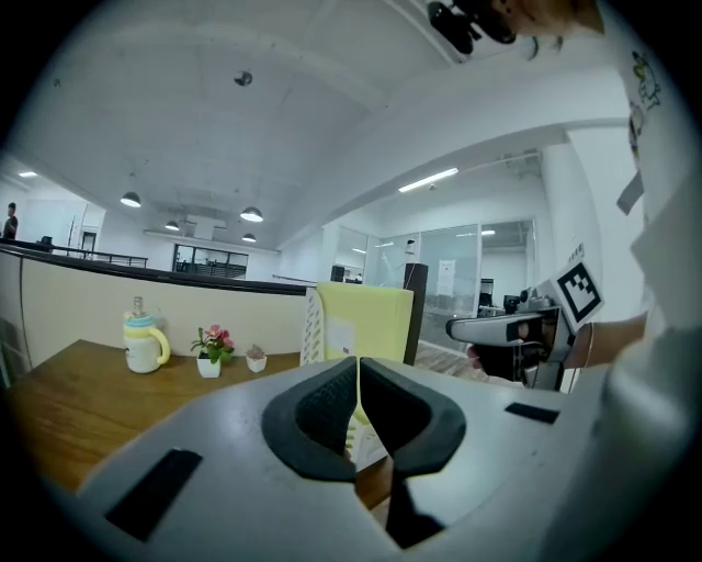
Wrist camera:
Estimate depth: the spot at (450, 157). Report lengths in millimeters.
1086 mm
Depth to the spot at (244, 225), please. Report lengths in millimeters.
4832 mm
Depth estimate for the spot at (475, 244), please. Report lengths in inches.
98.4 in
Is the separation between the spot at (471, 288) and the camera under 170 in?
Yes
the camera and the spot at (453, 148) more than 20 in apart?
Yes
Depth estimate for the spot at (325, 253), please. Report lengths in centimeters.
322.2 cm
